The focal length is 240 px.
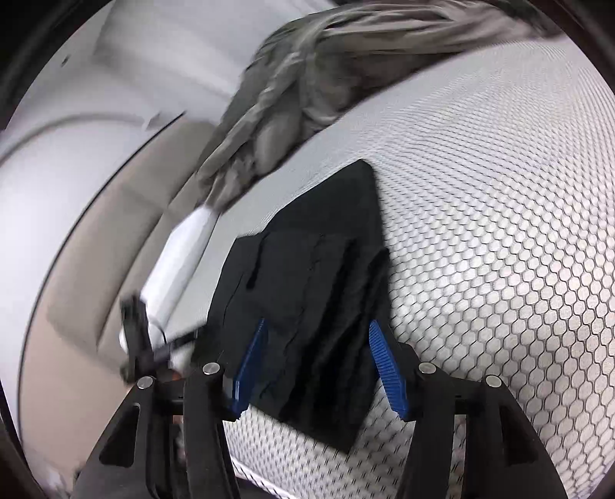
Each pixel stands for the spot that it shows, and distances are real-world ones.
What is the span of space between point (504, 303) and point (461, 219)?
8.4 centimetres

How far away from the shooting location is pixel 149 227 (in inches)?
44.73

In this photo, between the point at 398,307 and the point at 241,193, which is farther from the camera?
the point at 241,193

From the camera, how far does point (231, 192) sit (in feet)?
2.857

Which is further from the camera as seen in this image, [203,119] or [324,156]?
[203,119]

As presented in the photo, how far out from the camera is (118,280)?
3.198 feet

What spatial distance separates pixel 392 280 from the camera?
7.51 inches

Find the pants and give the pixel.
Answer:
(315, 276)

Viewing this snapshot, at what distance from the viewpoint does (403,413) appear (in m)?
0.058

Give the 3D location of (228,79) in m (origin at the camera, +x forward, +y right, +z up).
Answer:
(1.386, -0.691, 1.431)

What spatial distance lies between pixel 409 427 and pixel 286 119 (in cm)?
75.3

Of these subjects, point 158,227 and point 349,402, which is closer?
point 349,402

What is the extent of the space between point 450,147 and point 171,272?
0.955m

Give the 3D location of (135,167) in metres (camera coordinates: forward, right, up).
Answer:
(1.139, -1.182, 0.601)

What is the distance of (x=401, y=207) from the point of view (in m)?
0.231

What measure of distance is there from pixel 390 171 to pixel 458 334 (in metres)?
0.224

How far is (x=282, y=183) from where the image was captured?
603 mm

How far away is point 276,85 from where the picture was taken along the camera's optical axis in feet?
1.694
